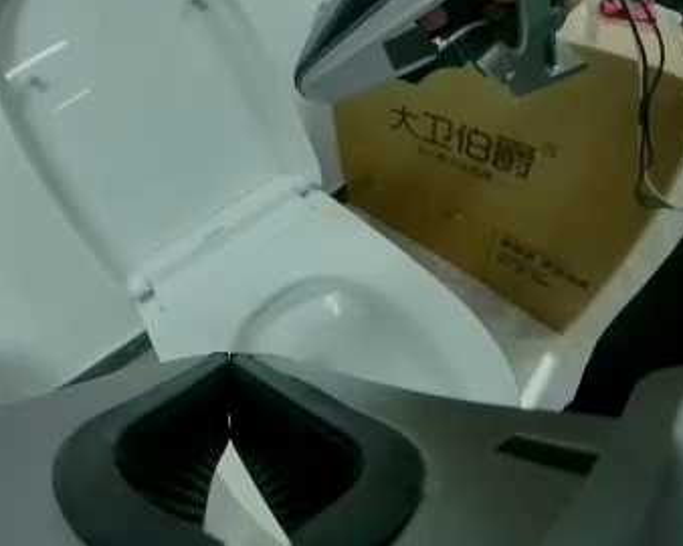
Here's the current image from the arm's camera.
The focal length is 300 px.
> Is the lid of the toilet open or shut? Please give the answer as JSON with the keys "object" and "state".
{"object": "toilet lid", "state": "open"}
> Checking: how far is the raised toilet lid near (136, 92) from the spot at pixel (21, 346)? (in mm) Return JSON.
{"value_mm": 722}
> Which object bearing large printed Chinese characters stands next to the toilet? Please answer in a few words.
A brown cardboard box.
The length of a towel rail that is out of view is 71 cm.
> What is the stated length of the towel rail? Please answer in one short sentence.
The stated length of the towel rail is 71 cm.
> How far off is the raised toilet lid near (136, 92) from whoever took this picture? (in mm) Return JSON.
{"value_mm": 293}
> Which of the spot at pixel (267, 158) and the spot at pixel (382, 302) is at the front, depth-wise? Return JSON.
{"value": "spot at pixel (382, 302)"}
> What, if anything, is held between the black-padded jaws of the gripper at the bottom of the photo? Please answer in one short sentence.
The gripper is not holding anything.
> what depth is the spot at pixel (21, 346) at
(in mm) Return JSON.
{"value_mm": 500}
